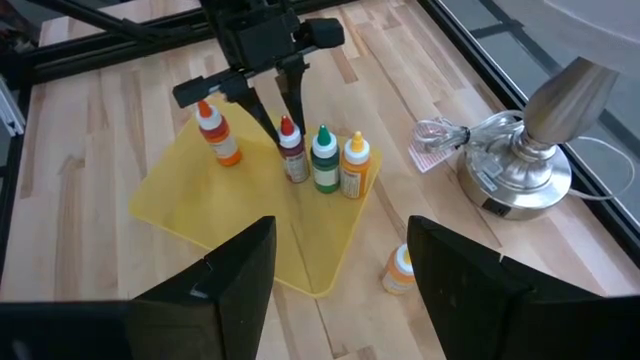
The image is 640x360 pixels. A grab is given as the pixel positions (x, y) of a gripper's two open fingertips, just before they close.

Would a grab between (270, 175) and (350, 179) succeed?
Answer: No

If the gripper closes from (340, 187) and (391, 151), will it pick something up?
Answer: No

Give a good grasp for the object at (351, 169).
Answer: [[302, 150], [379, 159]]

